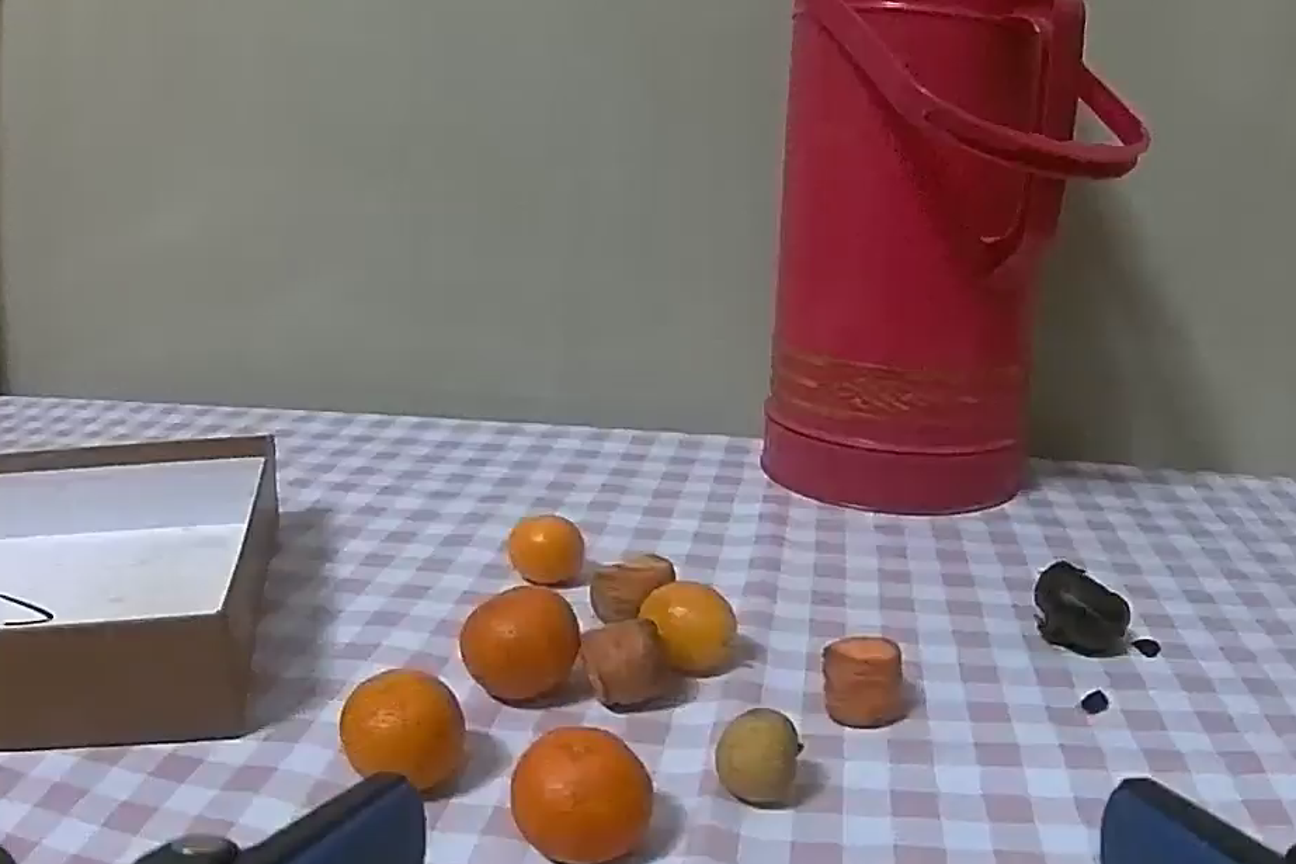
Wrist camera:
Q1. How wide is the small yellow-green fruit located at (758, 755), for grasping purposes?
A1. I'd say 1.0 inches.

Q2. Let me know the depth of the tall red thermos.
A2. Around 19.9 inches.

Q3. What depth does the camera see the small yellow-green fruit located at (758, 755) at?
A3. Its depth is about 11.9 inches.

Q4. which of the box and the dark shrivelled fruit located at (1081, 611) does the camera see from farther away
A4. Looks like the dark shrivelled fruit.

